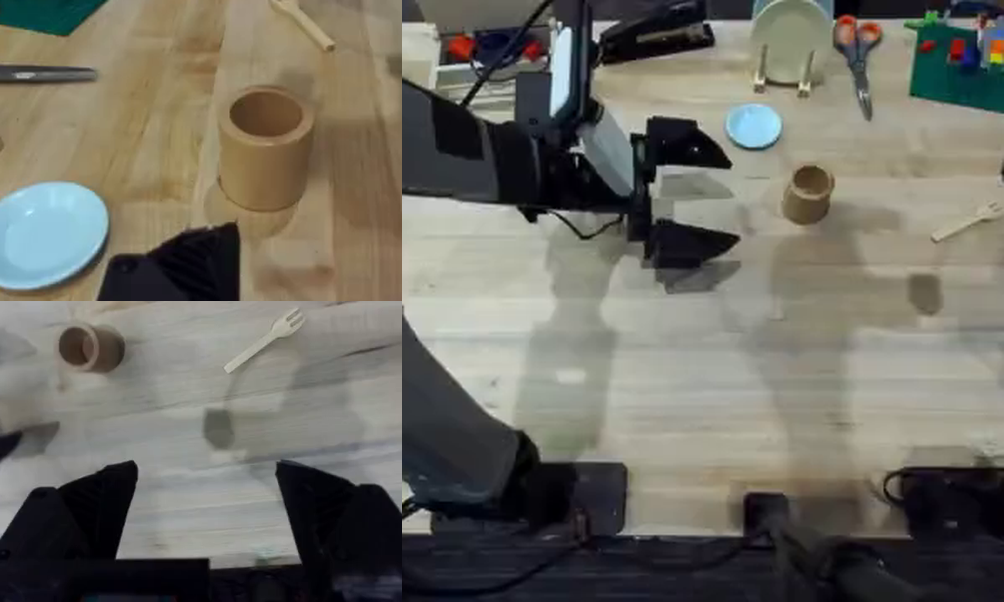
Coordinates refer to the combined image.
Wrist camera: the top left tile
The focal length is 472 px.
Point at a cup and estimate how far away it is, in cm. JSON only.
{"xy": [266, 147], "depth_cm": 26.3}
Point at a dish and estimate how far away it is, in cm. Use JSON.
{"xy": [39, 233], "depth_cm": 28.6}
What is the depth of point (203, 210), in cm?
30.3
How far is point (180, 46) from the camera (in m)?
0.435
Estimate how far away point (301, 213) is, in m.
0.302
